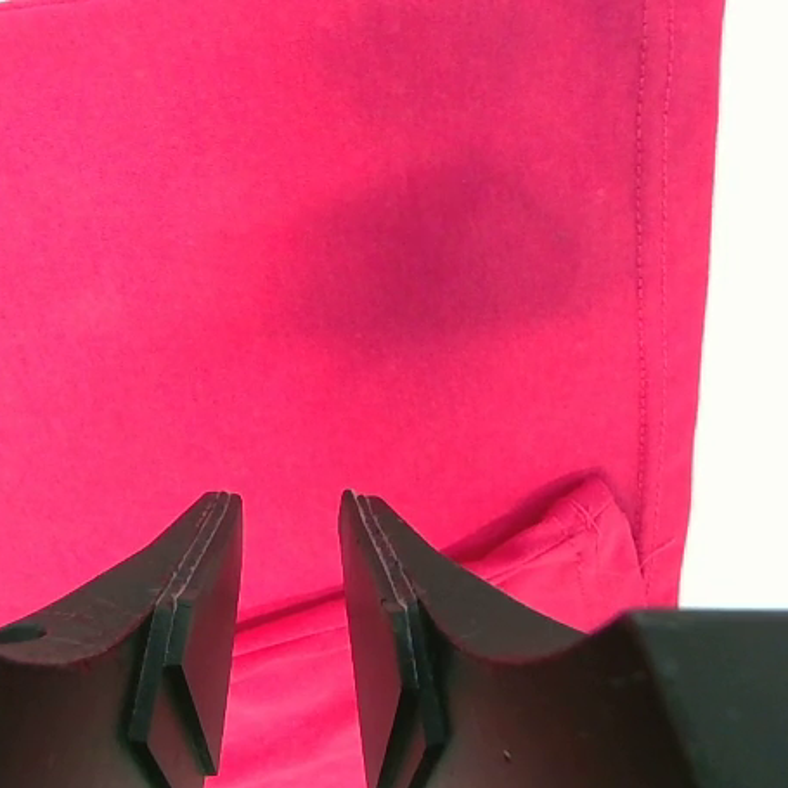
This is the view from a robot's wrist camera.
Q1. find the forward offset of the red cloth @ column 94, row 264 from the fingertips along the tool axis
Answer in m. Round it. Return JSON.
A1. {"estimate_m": 0.07}

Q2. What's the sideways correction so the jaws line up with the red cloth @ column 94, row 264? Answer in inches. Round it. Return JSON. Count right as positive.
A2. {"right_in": -2}

